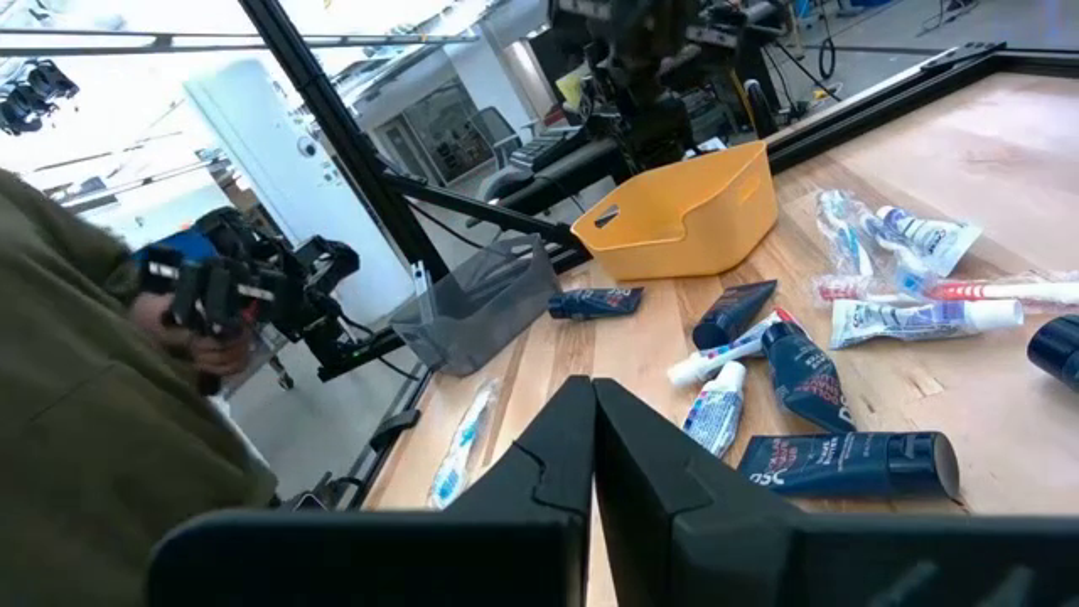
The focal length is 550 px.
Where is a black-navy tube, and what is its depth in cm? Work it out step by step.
Location: (855, 464)
Opposite edges: (848, 497), (849, 434)
Size in the image = √((849 - 848)² + (497 - 434)²) = 63 px
Actual size ≈ 2.9 cm
Distance = focal length × actual size / size in the image = 550 × 2.9 / 63 = 25.3 cm
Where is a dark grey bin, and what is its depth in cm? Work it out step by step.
Location: (508, 268)
Opposite edges: (417, 354), (549, 260)
Size in the image = √((549 - 417)² + (354 - 260)²) = 162 px
Actual size ≈ 20.0 cm
Distance = focal length × actual size / size in the image = 550 × 20.0 / 162 = 67.9 cm
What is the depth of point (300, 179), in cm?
382.7
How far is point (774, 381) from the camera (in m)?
0.336
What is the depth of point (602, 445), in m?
0.087
